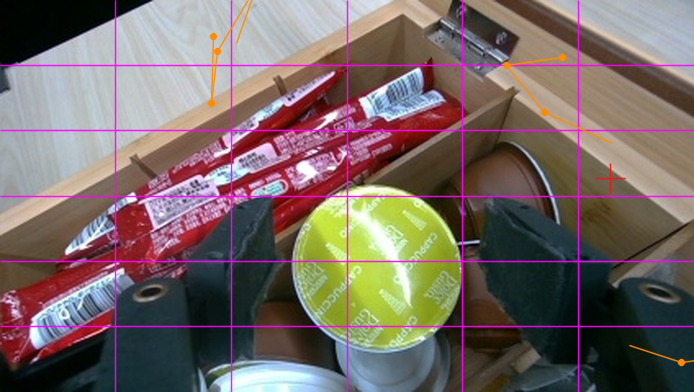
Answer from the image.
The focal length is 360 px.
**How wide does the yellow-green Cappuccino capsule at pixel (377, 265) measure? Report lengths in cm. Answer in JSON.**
{"value_cm": 5.2}

